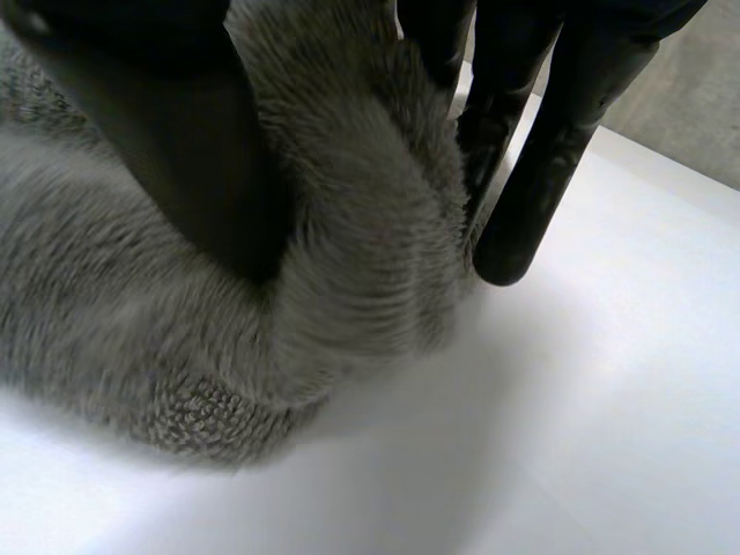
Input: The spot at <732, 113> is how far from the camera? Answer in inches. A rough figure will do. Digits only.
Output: 19
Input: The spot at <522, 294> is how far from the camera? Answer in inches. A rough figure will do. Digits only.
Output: 14
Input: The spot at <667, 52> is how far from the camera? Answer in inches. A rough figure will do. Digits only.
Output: 20
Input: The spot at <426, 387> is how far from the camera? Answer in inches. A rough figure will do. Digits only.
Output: 11
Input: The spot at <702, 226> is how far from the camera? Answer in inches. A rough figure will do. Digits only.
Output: 17
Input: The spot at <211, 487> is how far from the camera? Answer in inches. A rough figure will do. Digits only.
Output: 9
